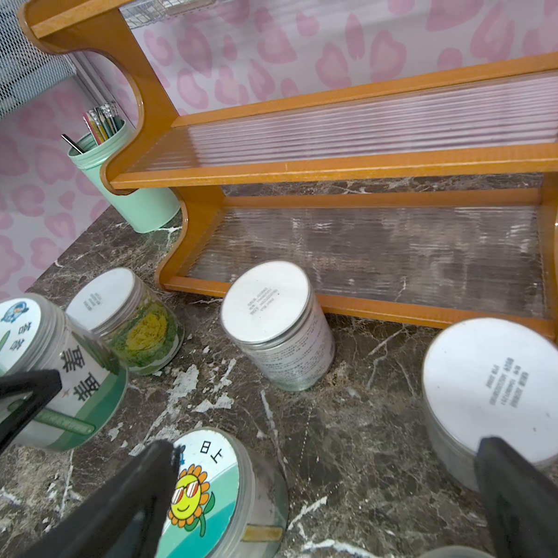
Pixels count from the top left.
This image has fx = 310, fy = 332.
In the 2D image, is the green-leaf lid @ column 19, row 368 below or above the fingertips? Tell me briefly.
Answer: The green-leaf lid @ column 19, row 368 appears above the fingertips in the 2D image.
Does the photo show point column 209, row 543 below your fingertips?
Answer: Yes.
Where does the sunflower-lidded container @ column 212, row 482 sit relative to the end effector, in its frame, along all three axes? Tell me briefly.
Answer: 3.0 inches left, 4.7 inches down and 2.7 inches forward, gripper frame.
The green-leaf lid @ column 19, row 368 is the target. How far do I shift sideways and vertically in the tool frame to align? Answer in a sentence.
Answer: The sideways and vertical offset from the gripper's axis to the green-leaf lid @ column 19, row 368 is 7.3 inches left and 1.7 inches down.
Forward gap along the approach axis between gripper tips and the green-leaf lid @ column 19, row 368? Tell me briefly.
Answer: About 3.3 inches along the axis.
